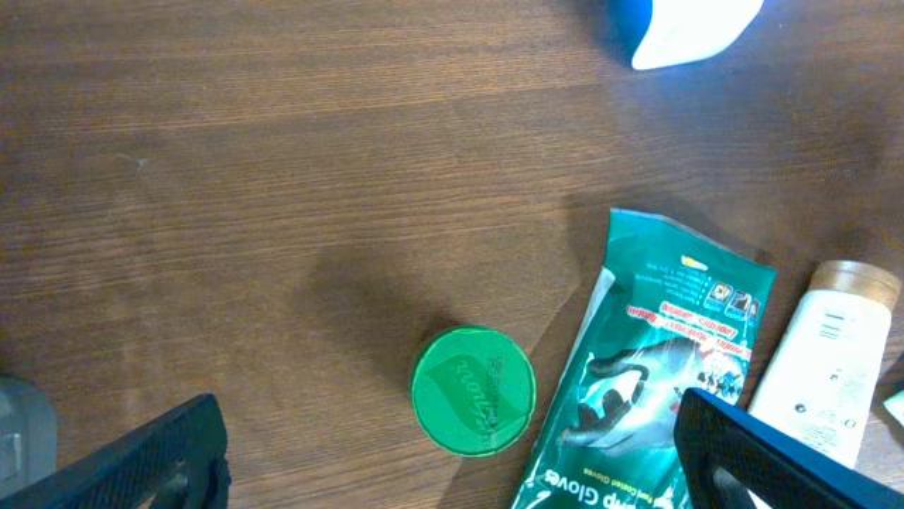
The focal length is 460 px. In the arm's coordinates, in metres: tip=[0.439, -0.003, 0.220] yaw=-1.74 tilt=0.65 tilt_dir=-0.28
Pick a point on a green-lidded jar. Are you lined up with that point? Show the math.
Green-lidded jar: pixel (472, 376)
Where the gripper would land, going straight down: (427, 373)
Error right in the picture ≈ 0.024 m
Error up in the picture ≈ -0.002 m
Picture right, in the arm's axes = (cos(yaw), sin(yaw)) = (cos(-1.74), sin(-1.74)) = (-0.168, -0.986)
Picture up, in the arm's axes = (-sin(yaw), cos(yaw)) = (0.986, -0.168)
Move = error right × picture right + error up × picture up = 0.024 × (-0.168, -0.986) + (-0.002) × (0.986, -0.168) = (-0.006, -0.023) m
Goal = tip + move = (0.439, -0.003) + (-0.006, -0.023) = (0.433, -0.026) m
Length of the move = √((-0.006)² + (-0.023)²) = 0.024 m
Lined up (within 0.02 m)? 0.024 ≥ 0.02, so no
